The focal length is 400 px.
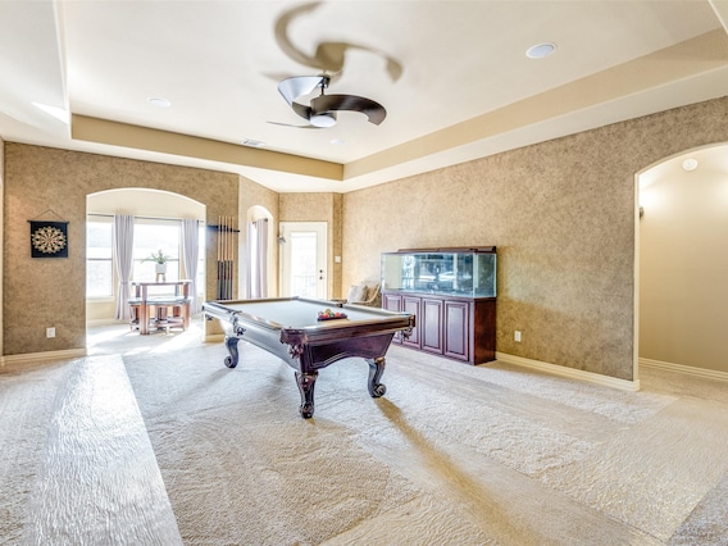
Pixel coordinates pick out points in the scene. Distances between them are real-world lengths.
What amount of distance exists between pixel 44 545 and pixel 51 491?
51 cm

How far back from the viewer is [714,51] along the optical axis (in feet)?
9.37

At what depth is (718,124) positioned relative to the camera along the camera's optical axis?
3.32 m

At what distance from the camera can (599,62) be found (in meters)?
3.29

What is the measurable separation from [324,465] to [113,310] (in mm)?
7578

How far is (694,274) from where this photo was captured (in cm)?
450

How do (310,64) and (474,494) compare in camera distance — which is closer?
(474,494)

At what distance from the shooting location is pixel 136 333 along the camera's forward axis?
7.06m

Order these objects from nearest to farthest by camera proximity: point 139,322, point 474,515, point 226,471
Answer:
point 474,515
point 226,471
point 139,322

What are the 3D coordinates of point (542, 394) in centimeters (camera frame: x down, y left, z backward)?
(115, -170, -377)

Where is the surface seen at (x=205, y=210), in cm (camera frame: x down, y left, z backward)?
(-94, 240, -623)

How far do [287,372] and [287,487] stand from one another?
90.4 inches

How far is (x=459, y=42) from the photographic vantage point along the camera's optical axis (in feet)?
10.0

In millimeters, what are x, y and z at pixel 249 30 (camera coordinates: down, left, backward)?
(-1764, 830, -2961)

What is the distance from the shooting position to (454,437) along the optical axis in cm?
284

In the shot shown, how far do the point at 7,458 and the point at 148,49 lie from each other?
306cm

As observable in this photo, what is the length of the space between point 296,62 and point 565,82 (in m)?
2.46

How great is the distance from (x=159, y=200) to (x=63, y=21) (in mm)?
6262

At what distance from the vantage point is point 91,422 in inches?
126

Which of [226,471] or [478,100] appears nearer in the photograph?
[226,471]

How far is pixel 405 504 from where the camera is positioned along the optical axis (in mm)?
2069

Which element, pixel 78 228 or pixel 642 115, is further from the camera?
pixel 78 228

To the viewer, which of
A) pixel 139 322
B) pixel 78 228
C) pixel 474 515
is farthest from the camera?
pixel 139 322
